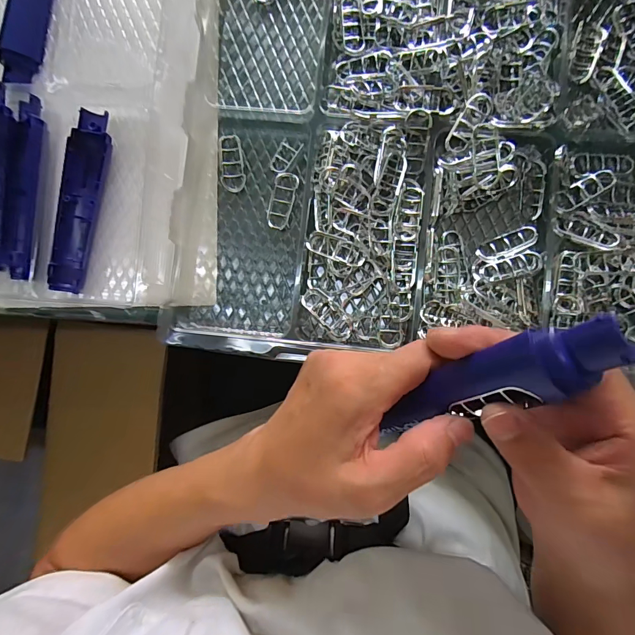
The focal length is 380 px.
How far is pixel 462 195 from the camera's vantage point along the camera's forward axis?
32.4 centimetres

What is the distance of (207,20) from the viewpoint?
35.3 cm

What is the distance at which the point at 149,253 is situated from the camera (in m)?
0.36

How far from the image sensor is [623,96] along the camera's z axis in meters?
0.31

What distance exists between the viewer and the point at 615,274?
1.022 feet

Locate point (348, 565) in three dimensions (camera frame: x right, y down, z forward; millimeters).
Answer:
(22, 173, 274)

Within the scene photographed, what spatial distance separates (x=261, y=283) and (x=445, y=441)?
22.2cm

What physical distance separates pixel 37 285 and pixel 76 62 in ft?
0.73

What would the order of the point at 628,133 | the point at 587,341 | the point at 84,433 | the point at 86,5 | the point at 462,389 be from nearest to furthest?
the point at 587,341, the point at 462,389, the point at 628,133, the point at 86,5, the point at 84,433

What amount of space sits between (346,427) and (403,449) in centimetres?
3.0

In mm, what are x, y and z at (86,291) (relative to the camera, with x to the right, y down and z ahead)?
(-217, -26, 375)

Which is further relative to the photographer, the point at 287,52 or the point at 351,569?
the point at 287,52

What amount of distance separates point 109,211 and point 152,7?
203 mm

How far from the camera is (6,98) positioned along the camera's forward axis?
36.3cm

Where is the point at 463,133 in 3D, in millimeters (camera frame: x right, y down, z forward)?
(128, -161, 322)

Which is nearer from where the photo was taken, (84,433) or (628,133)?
(628,133)

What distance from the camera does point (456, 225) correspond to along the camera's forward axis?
0.34m

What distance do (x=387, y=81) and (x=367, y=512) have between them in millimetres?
337

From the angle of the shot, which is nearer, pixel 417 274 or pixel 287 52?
pixel 417 274

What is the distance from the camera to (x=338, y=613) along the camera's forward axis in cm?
25.4

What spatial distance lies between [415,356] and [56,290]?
33.4 cm

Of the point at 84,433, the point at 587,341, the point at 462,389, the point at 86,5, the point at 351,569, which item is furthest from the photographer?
the point at 84,433

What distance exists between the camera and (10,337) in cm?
71.4
